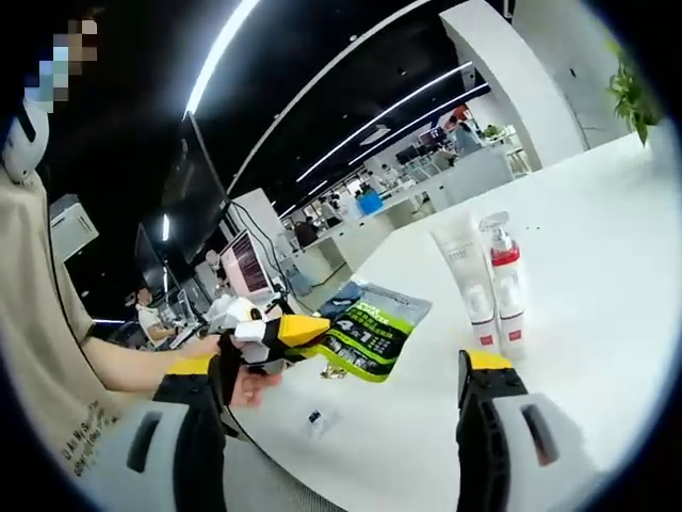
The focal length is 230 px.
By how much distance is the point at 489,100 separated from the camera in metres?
3.556

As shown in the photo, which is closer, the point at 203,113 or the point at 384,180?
the point at 203,113

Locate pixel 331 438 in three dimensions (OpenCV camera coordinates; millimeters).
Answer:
(-10, 264, 241)

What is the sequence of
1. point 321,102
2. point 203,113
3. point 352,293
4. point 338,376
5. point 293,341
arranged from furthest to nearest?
point 321,102
point 203,113
point 338,376
point 352,293
point 293,341

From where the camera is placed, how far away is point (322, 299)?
324.7 centimetres

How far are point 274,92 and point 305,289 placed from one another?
3194 millimetres

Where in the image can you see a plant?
[632,94]

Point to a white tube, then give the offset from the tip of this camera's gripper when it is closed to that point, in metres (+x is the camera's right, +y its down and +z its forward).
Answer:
(466, 272), offset (0.146, -0.034, 0.117)

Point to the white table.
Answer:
[597, 268]

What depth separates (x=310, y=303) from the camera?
3.364 meters

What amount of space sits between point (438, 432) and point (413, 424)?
38 millimetres

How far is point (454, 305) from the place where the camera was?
0.380m

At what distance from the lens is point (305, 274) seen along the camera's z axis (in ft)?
13.296

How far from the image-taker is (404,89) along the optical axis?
11.040 ft

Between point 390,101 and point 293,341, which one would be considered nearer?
point 293,341

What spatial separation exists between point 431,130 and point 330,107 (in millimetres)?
2304

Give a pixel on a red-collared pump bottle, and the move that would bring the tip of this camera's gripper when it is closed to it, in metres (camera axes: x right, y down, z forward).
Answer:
(502, 280), offset (0.157, -0.030, 0.058)

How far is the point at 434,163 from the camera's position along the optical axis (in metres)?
3.505

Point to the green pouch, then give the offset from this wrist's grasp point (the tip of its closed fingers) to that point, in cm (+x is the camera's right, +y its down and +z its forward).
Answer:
(367, 336), offset (1.3, 1.6, 5.8)

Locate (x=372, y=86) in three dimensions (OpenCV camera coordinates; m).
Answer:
(0.566, -2.855, 2.998)

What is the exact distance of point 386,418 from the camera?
23.7 cm

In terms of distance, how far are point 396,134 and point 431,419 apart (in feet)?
18.425
